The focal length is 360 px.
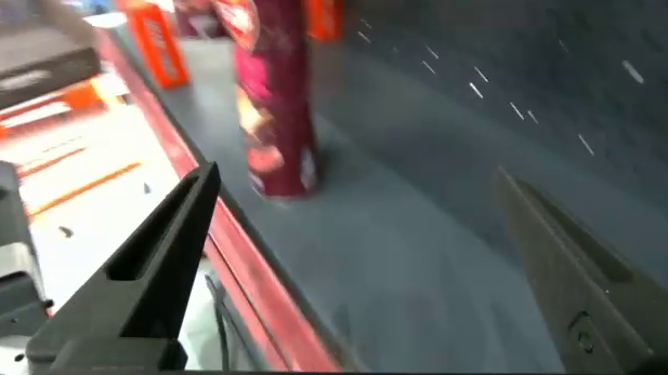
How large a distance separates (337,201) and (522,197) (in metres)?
0.232

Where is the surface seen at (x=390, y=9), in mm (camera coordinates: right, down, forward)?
(76, -241, 475)

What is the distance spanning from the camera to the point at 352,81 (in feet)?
1.637

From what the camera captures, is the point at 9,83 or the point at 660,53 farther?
the point at 9,83

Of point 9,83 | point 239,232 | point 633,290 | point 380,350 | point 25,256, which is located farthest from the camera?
point 9,83

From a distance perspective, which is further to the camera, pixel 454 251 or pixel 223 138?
pixel 223 138

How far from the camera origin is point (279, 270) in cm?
27.9

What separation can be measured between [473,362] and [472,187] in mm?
169

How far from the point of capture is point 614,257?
3.27 inches

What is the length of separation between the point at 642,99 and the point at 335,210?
273 millimetres

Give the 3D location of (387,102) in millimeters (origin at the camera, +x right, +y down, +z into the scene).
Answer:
(68, -110, 457)

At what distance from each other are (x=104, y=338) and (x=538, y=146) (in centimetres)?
42.0

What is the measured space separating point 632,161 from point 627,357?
33.0cm

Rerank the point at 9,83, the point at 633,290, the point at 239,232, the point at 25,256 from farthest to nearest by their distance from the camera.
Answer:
the point at 9,83
the point at 25,256
the point at 239,232
the point at 633,290

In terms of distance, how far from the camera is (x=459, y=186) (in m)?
0.347

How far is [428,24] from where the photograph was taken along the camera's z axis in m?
0.434

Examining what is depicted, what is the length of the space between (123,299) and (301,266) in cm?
21.5

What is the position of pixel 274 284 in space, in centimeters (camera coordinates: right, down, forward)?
(-4.7, 7.6, 27.6)

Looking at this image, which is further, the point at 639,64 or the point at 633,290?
the point at 639,64

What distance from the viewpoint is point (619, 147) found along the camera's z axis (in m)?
0.318

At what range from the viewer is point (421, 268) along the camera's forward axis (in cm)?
28.0

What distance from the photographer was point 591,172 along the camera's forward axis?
1.135ft

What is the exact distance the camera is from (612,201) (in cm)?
33.0
